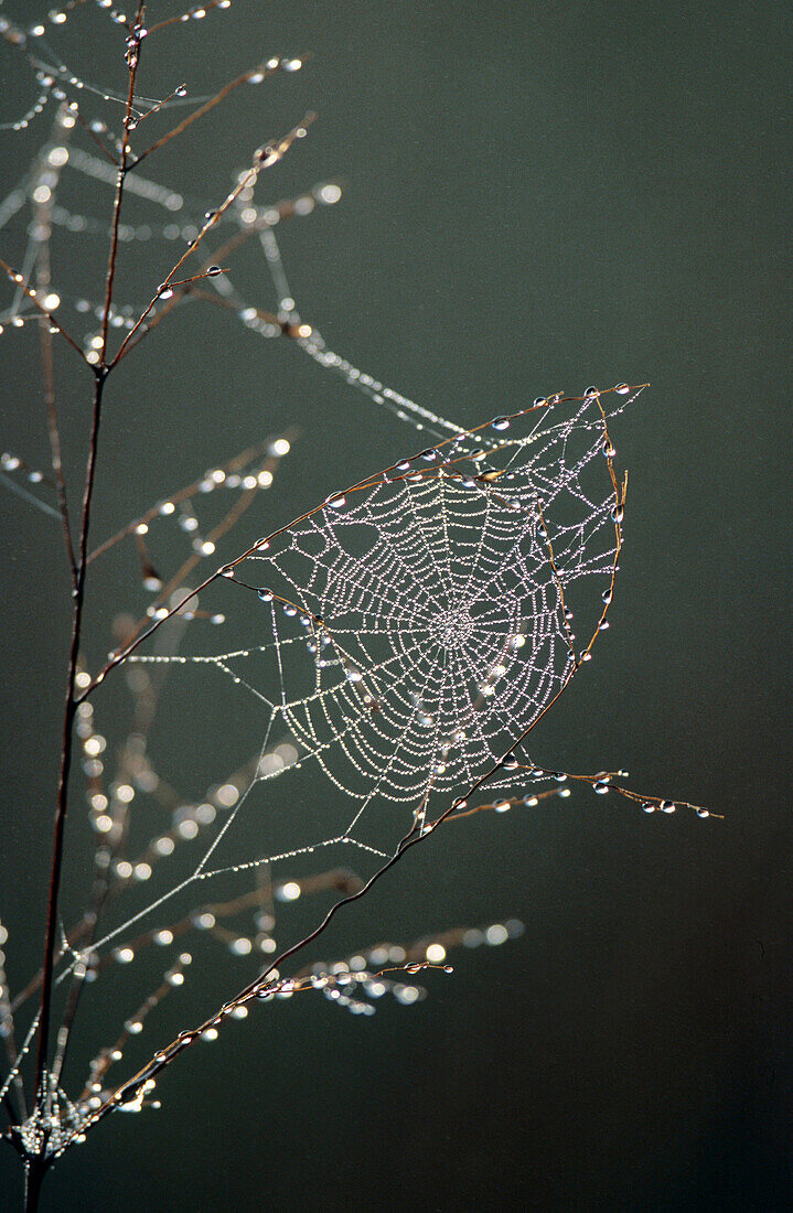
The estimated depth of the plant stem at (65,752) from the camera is 24.0 cm.
